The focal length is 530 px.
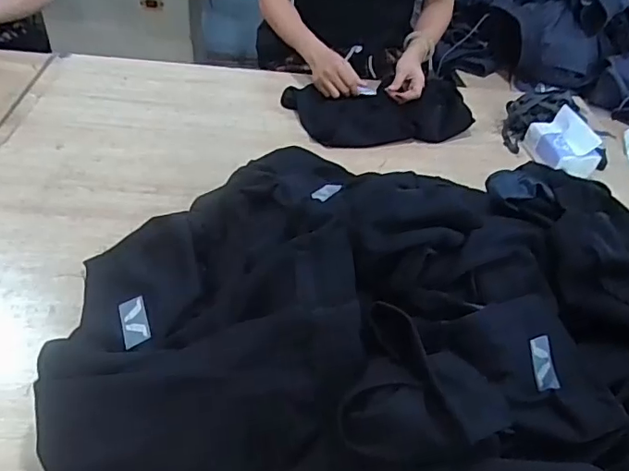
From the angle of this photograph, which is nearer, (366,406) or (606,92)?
(366,406)

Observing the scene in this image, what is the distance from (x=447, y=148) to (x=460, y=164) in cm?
5.8

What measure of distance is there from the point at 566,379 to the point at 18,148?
0.87 m

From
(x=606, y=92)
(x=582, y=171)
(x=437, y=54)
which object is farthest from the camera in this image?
(x=437, y=54)

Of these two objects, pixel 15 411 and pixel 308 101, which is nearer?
pixel 15 411

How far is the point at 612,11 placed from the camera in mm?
1143

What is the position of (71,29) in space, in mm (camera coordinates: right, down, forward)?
(-877, -748, 1949)

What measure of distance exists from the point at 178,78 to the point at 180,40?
3.188 ft

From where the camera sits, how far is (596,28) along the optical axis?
117.4cm

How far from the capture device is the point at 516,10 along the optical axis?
1.22 metres

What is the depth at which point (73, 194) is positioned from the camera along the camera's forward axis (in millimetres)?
828

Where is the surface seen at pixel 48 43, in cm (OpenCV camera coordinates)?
(-95.4, -68.9, 193.8)

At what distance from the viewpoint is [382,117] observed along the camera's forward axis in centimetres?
102.4

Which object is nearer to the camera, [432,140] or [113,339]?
[113,339]

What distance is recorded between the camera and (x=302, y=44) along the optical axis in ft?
3.63

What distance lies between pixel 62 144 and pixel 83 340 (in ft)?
1.65

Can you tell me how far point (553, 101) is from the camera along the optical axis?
102.8 centimetres

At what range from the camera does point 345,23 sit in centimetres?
132.0

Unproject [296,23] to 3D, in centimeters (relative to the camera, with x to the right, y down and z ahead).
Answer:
(-3.8, -45.7, 114.5)

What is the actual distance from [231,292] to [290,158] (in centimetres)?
32.5

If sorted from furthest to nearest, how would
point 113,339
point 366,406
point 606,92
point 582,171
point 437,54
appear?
1. point 437,54
2. point 606,92
3. point 582,171
4. point 113,339
5. point 366,406

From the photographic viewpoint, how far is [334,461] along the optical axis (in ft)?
1.50

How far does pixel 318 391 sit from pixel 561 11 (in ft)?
3.71
